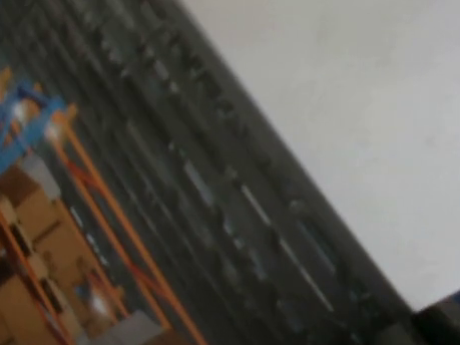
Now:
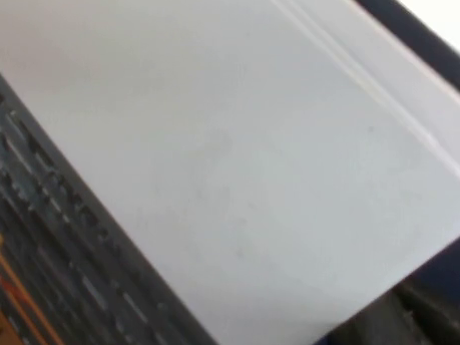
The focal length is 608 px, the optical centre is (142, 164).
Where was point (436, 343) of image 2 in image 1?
on the gripper
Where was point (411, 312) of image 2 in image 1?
on the gripper
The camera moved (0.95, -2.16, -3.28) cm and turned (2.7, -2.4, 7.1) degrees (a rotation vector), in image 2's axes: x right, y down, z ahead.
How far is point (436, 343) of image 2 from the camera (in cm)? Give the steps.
Same point in image 1: it moves with the camera, so can't triangulate
Depth by eye ≈ 9.0 cm
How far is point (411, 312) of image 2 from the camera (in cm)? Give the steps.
Same point in image 1: it moves with the camera, so can't triangulate
Depth by eye ≈ 9.6 cm
